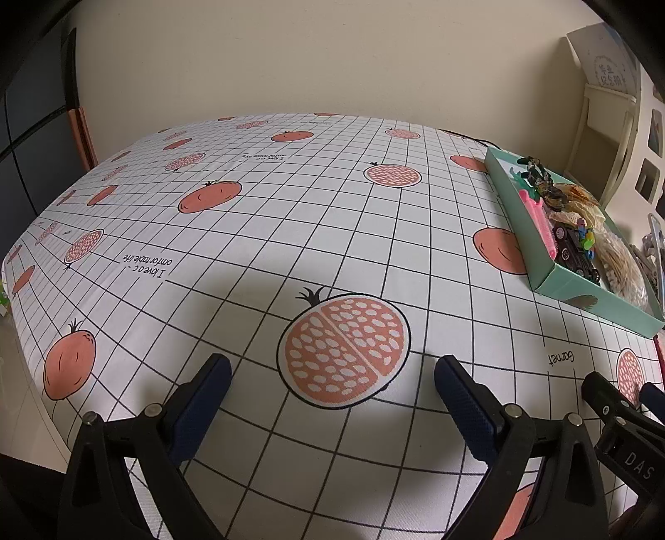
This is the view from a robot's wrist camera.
In this image, the depth of the spot at (166, 259) is roughly 0.17 meters.
The distance separating the spot at (470, 260) and the spot at (268, 215) is roughly 0.17 meters.
Measured from the camera, the spot at (210, 362) is 0.10 meters away.
The estimated distance from the spot at (262, 270) to the spot at (166, 259) is 0.09 meters.
The depth of the spot at (456, 133) is 0.44 meters.
Checking the spot at (495, 288) against the spot at (268, 215), the one with less depth is the spot at (495, 288).
The estimated depth of the spot at (262, 270) from the camera is 0.16 meters.
